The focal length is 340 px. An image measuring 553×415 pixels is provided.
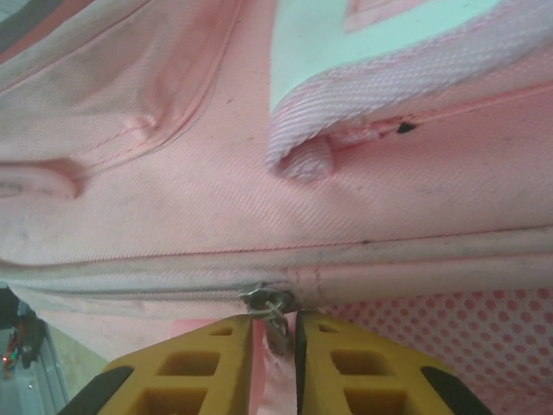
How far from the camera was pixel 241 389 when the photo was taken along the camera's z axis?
6.6cm

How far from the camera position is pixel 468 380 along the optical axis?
0.277 feet

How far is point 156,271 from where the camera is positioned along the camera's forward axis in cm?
11.0

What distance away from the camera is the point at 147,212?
115 mm

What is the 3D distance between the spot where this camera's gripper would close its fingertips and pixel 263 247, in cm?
2.5

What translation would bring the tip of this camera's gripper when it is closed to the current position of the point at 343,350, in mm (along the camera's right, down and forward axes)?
(13, -5, -22)

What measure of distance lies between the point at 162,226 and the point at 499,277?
0.097 metres

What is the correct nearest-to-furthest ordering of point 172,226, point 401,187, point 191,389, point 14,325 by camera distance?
point 191,389 → point 401,187 → point 172,226 → point 14,325

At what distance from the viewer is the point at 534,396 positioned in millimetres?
82

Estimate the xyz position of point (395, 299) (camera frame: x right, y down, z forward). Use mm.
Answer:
(31, 24, 88)

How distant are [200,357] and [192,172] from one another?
56 mm

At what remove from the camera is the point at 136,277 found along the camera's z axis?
0.367 ft

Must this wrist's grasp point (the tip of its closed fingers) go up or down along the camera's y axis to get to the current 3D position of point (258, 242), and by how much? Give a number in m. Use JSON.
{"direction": "up", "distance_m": 0.025}

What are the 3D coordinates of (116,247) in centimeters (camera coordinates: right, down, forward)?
(-5.8, 1.5, 12.0)

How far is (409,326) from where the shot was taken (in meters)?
0.088

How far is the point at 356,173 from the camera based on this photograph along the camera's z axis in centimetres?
8.5

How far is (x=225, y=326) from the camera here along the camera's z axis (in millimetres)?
82

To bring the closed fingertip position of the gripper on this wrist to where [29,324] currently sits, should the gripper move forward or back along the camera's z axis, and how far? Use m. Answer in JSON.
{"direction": "forward", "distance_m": 0.420}

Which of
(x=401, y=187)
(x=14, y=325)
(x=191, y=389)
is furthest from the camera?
(x=14, y=325)

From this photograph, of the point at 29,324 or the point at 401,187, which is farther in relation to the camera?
the point at 29,324

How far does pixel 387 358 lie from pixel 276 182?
0.050 meters

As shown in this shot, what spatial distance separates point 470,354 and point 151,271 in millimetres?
95

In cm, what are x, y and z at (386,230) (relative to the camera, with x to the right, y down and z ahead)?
(2.7, 0.6, 8.5)

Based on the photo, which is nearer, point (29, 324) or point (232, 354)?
point (232, 354)

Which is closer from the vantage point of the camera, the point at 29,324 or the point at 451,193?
the point at 451,193

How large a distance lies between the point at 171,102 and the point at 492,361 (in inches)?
4.68

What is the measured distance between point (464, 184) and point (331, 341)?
47mm
